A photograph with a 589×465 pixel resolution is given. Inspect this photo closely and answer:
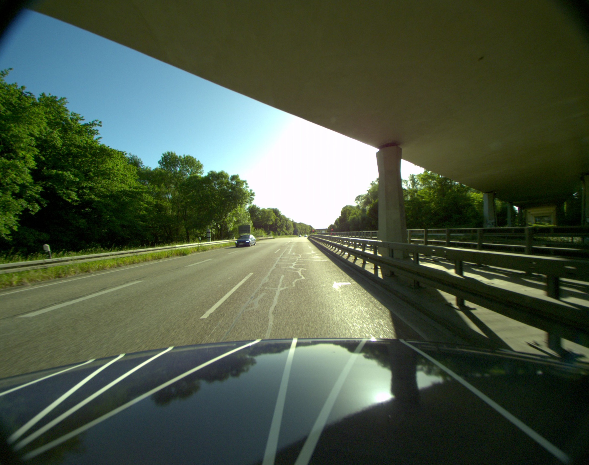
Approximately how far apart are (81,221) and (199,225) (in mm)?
13537

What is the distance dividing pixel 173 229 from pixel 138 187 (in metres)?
32.1

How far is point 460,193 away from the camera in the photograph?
132 feet

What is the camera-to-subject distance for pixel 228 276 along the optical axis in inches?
321

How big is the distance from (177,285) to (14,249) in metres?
17.4

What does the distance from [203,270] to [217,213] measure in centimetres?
2336

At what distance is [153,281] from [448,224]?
118ft

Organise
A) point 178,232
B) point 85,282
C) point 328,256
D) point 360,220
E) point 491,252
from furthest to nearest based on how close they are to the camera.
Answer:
point 360,220
point 178,232
point 328,256
point 85,282
point 491,252

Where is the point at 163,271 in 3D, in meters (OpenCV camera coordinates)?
(-6.21, 1.72, 9.70)

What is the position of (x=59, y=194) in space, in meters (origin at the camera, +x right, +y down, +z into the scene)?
(-17.94, -3.07, 15.71)

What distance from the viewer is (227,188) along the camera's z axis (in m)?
36.7

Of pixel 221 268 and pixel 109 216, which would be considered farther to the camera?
pixel 109 216

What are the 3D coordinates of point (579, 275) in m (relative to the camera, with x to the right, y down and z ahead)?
(7.39, 1.05, 5.39)

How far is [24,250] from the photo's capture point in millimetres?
14727

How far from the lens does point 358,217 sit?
77.3 m

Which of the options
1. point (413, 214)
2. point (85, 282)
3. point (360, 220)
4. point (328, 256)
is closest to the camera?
point (85, 282)

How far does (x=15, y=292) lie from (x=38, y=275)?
1.07 m

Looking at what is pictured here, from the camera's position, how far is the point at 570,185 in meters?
25.5

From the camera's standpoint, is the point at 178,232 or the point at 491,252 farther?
the point at 178,232

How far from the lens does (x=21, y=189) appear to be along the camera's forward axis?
14105 millimetres

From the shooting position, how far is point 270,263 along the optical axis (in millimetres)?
11126

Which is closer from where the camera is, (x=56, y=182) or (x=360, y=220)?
(x=56, y=182)

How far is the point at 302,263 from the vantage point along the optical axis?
429 inches
